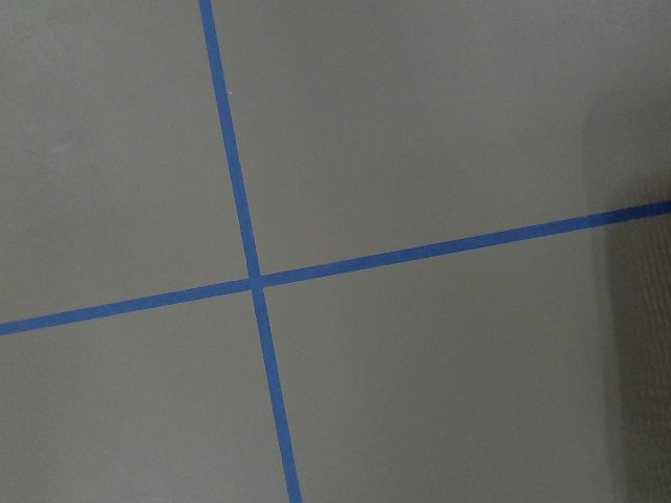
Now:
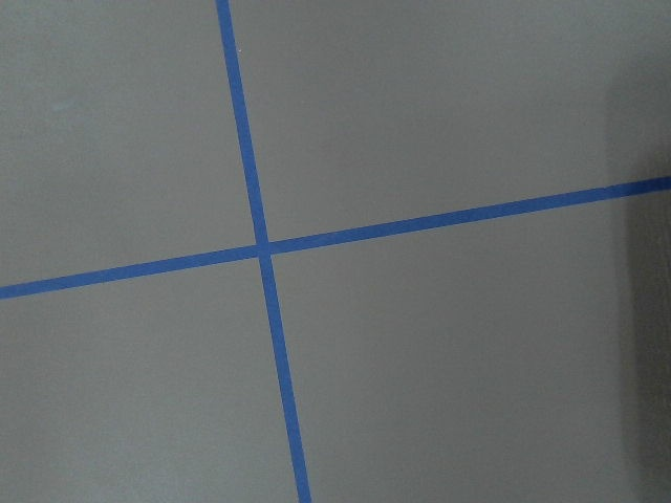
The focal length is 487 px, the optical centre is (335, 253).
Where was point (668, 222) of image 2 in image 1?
[646, 249]
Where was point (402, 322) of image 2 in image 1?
[391, 350]
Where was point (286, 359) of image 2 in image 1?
[280, 389]
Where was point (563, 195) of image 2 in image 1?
[544, 225]
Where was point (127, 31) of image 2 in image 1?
[122, 77]
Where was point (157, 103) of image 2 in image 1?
[152, 144]
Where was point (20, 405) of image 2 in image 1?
[22, 438]
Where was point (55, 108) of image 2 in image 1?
[54, 150]
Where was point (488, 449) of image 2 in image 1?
[478, 473]
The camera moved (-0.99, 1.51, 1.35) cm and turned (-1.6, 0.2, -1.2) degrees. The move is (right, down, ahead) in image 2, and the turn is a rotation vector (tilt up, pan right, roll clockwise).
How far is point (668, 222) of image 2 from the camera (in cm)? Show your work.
In image 1: (646, 249)
Lens distortion: small
With the camera's turn undone = (646, 249) rotated by (1.6, -0.2, 1.2) degrees = (644, 242)
Shift in x = 644 - 668 = -24 px
Pixels from centre = 644 - 335 = 309 px
Depth = (focal length · move right - pixels from centre · move ahead) / shift = (487 · (-0.99) - 309 · 1.35) / (-24) = (-482.13 - 417.15) / (-24) = -899.28 / (-24) = 37.5 cm
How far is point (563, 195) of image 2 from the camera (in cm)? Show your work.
In image 1: (544, 225)
Lens distortion: small
With the camera's turn undone = (544, 225) rotated by (1.6, -0.2, 1.2) degrees = (543, 216)
Shift in y = 216 - 195 = 21 px
Pixels from centre = 216 - 253 = -37 px
Depth = (focal length · move down - pixels from centre · move ahead) / shift = (487 · 1.51 - (-37) · 1.35) / 21 = (735.37 - (-49.95)) / 21 = 785.32 / 21 = 37.4 cm
